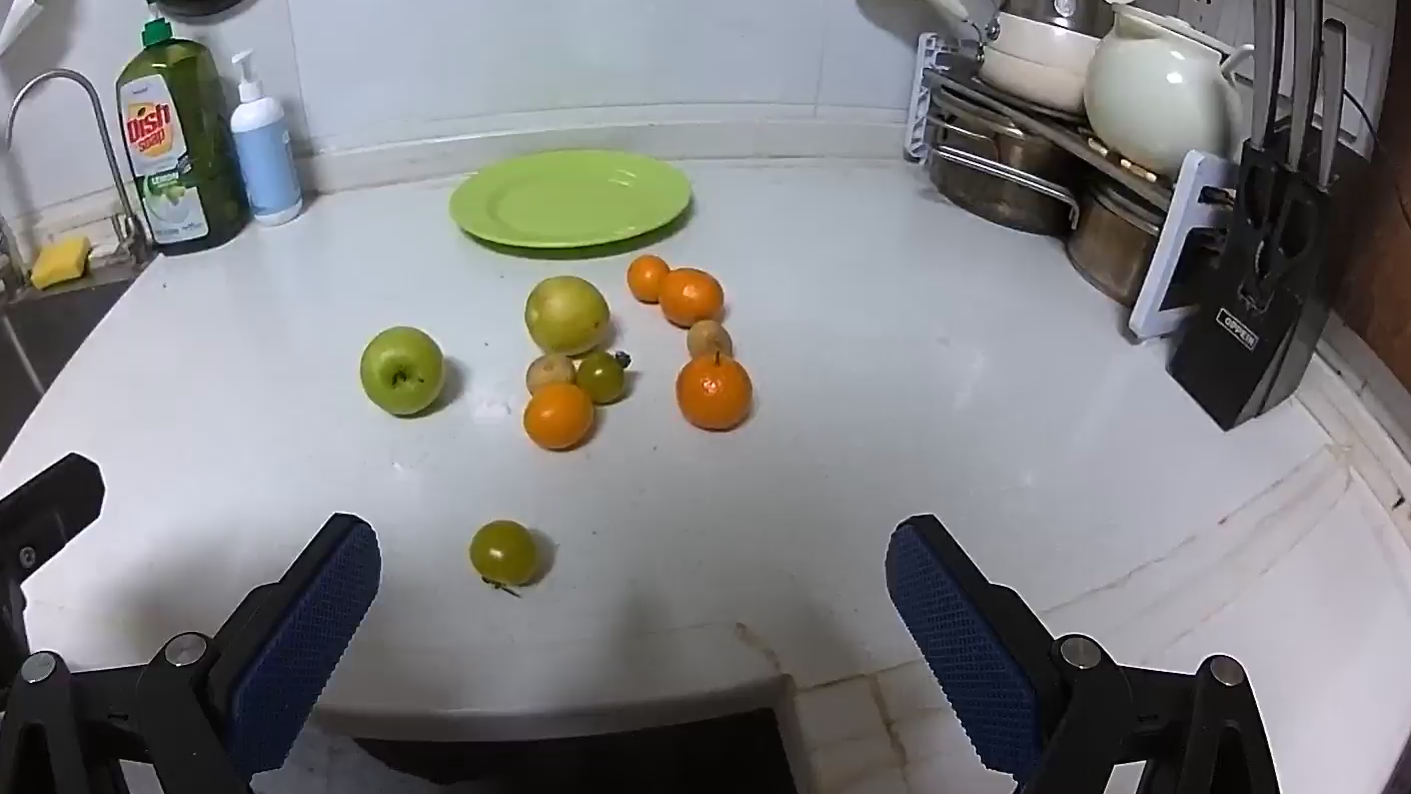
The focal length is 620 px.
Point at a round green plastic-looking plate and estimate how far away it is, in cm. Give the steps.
Location: (549, 198)
Edges: (449, 206), (690, 191)
Apparent size = √((690 - 449)² + (206 - 191)²) = 241 px
Actual size ≈ 22.3 cm
Depth = focal length · actual size / apparent size = 620 · 22.3 / 241 = 57.4 cm
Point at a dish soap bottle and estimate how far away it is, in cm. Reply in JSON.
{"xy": [260, 131], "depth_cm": 51.3}
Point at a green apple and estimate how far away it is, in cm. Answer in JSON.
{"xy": [404, 370], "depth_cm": 32.4}
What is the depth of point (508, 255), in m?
0.503
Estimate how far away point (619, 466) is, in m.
0.314
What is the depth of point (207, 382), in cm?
36.4
